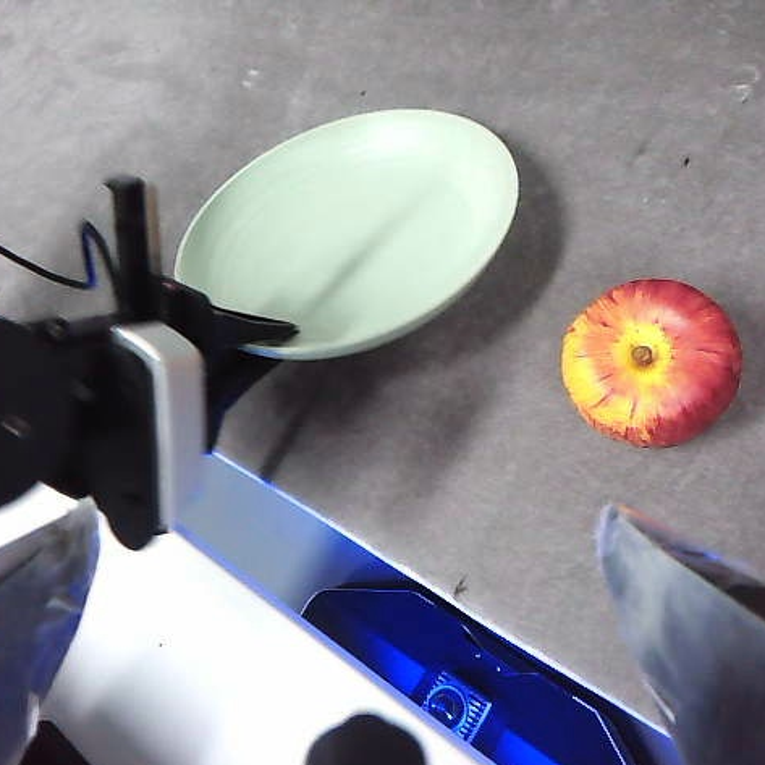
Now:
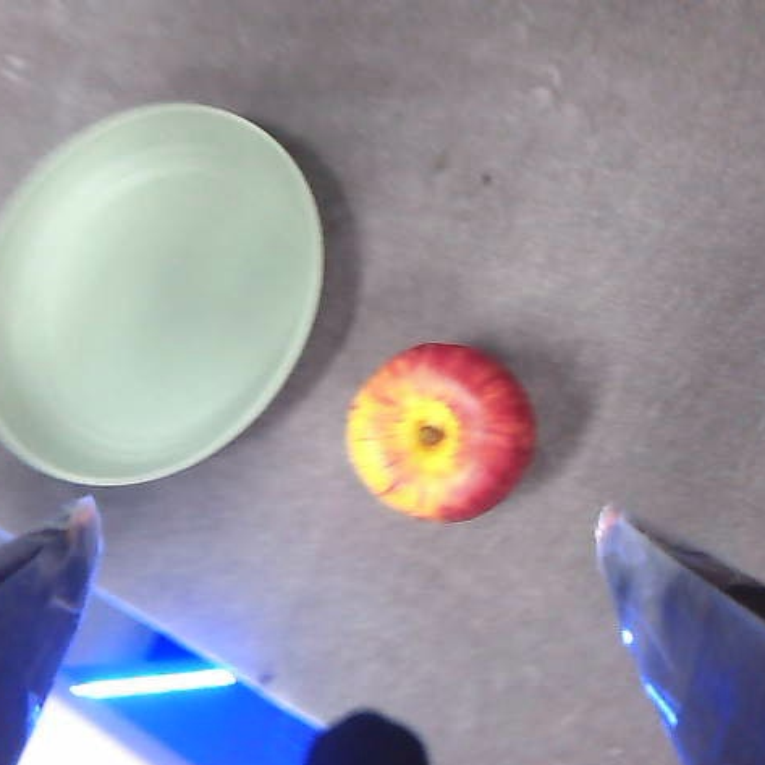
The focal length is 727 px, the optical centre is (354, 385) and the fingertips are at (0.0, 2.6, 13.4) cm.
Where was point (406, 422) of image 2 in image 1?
[621, 342]
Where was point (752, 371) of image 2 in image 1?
out of view
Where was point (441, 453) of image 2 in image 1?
[653, 370]
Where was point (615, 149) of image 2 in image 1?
out of view
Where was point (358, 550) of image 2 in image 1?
[550, 482]
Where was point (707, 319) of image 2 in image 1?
out of view
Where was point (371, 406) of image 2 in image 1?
[587, 328]
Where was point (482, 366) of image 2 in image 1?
[695, 295]
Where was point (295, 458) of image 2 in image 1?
[491, 401]
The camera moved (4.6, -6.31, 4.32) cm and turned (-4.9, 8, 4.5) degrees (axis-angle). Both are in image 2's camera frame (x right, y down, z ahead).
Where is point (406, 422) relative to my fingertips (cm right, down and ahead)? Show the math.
Same point in image 1: (621, 342)
Lens distortion: small
Corrected for the turn = (621, 342) rotated by (4.9, -8, -4.5) degrees = (506, 266)
Parallax in y = 266 − 422 = -156 px
Pixels from centre = 266 − 385 = -119 px
Depth = (focal length × move down − pixels from centre × move ahead) / parallax = (727 × (-6.31) − (-119) × 4.32) / (-156) = (-4587.37 − (-514.08)) / (-156) = -4073.29 / (-156) = 26.1 cm
Right of the camera = (x − centre x) × depth / focal length = (406 − 354) × 26.1 / 727 = 1.9 cm
Down from the camera = (y − centre y) × depth / focal length = (422 − 385) × 26.1 / 727 = 1.3 cm
From the fingertips = (right, down, depth) − fingertips = (1.9, 1.3, 26.1) − (0.0, 2.6, 13.4) = (1.9, -1.3, 12.7) cm
Between the fingers? no
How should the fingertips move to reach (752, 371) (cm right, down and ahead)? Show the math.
Same point in image 1: out of view, so can't triangulate
Depth by eye ≈ 29.3 cm
Right of the camera = (x − centre x) × depth / focal length = (752 − 354) × 29.3 / 727 = 16.0 cm
Down from the camera = (y − centre y) × depth / focal length = (371 − 385) × 29.3 / 727 = -0.6 cm
From the fingertips = (right, down, depth) − fingertips = (16.0, -0.6, 29.3) − (0.0, 2.6, 13.4) = (16.0, -3.2, 15.9) cm
Between the fingers? no
